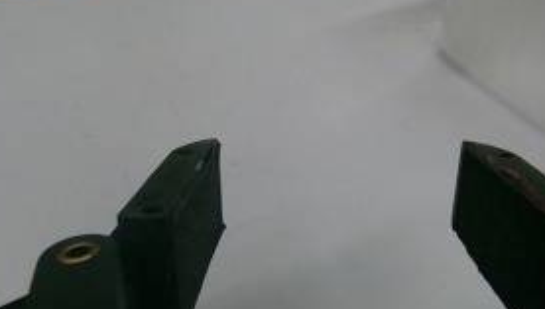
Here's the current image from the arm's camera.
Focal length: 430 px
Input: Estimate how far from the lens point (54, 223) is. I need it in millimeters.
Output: 195 mm.
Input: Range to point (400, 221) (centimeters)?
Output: 19.1 cm.
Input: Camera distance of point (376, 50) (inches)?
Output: 10.8 in.
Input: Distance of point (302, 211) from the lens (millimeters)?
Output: 195 mm.
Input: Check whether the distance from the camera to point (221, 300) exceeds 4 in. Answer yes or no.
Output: Yes.
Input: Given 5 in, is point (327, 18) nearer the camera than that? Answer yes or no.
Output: No.
